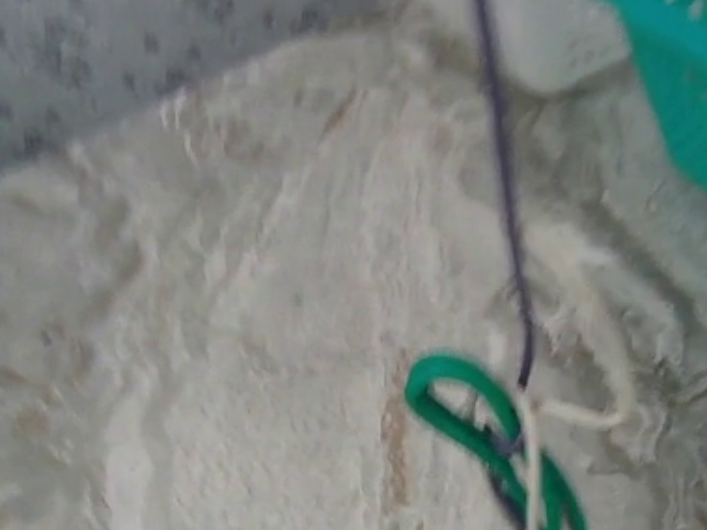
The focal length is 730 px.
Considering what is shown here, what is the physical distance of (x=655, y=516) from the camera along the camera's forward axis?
0.732 ft

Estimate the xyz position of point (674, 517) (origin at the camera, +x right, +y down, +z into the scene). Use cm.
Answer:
(10.4, 8.2, 22.1)

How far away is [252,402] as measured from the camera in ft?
1.021

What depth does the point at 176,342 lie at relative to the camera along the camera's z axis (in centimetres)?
35.2

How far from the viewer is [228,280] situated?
1.224 ft

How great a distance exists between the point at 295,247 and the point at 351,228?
3.0 centimetres

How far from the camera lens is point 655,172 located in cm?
33.5

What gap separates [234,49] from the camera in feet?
1.956

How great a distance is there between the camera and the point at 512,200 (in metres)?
0.347

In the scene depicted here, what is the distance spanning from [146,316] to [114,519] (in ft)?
0.364

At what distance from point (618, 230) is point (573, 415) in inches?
4.03

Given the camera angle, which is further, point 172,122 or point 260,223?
point 172,122

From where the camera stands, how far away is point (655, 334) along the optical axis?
10.70 inches

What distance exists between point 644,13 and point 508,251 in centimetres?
12.0

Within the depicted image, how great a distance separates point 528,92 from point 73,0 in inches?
12.85

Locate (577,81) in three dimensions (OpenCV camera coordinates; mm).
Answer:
(121, -99, 391)

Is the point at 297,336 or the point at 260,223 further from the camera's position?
the point at 260,223

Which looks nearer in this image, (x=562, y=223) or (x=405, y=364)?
(x=405, y=364)

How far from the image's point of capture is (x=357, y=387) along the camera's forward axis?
0.300 m

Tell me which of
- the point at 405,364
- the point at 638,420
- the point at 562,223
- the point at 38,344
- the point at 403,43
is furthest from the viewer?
the point at 403,43

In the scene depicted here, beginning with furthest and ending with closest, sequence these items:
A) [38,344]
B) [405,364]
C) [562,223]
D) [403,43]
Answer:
[403,43], [38,344], [562,223], [405,364]

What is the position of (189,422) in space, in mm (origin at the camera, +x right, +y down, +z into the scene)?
(-70, 68, 315)

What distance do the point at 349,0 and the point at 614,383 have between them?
437 millimetres
